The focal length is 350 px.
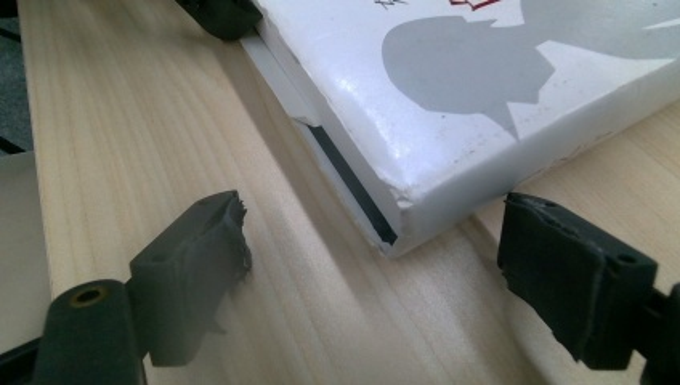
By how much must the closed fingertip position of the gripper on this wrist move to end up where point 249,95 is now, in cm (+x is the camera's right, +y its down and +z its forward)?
(-4.5, -4.5, 2.6)

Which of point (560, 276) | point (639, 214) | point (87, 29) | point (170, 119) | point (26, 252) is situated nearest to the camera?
point (560, 276)

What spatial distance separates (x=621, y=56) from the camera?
0.09m

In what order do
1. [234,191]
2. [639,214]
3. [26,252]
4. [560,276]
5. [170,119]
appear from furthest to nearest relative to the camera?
[26,252], [170,119], [639,214], [234,191], [560,276]

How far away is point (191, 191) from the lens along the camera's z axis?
0.12m

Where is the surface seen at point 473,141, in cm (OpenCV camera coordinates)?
(3.0, -1.1, 7.7)

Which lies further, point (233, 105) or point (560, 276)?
point (233, 105)

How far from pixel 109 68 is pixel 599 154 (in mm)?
194

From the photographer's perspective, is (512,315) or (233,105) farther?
(233,105)

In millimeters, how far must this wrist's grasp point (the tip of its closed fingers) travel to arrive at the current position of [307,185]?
22

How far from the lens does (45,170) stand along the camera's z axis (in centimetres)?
12.1

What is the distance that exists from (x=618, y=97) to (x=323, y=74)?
0.07 m

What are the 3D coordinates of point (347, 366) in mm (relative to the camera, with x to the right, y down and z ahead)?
(2, 46, 90)

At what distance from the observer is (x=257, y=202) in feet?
0.38

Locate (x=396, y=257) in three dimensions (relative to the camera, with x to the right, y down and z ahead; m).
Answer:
(0.017, 0.020, 0.104)

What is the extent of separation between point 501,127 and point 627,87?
0.04 metres

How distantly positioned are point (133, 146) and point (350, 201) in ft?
0.27

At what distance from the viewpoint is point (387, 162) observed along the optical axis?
7.6 centimetres

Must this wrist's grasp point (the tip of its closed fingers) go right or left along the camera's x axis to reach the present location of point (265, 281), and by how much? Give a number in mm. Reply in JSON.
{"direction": "left", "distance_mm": 30}

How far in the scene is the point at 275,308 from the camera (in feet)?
0.32

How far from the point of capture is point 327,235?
0.11 metres

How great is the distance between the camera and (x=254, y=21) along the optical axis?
0.14m

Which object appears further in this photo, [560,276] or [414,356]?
[414,356]

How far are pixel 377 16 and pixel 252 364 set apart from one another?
0.331ft

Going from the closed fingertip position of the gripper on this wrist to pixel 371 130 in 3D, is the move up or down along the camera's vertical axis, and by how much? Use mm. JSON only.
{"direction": "up", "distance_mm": 21}

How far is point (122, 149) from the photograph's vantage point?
125 mm

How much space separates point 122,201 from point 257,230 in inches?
1.86
